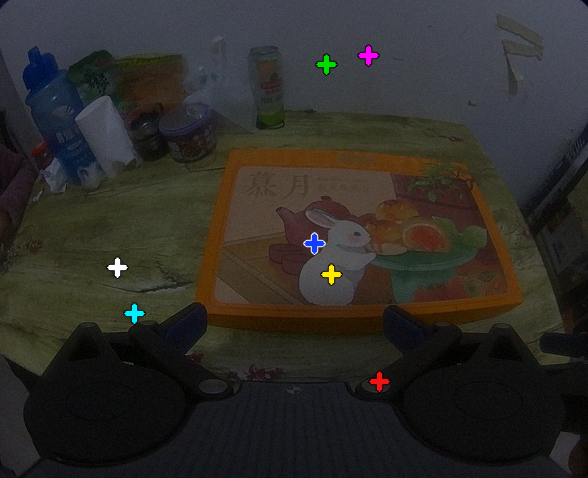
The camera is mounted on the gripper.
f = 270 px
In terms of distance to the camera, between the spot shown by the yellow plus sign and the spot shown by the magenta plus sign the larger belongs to the spot shown by the magenta plus sign.
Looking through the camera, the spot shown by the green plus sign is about 473 millimeters away.
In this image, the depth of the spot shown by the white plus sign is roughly 357 millimeters.
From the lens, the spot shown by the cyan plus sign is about 319 millimeters away.
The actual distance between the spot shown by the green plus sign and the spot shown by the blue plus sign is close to 398 millimeters.
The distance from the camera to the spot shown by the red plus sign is 63 millimeters.
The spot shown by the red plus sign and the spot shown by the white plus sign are 414 millimeters apart.
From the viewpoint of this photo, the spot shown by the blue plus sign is 307 millimeters away.
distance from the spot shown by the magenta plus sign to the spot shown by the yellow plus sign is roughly 453 millimeters
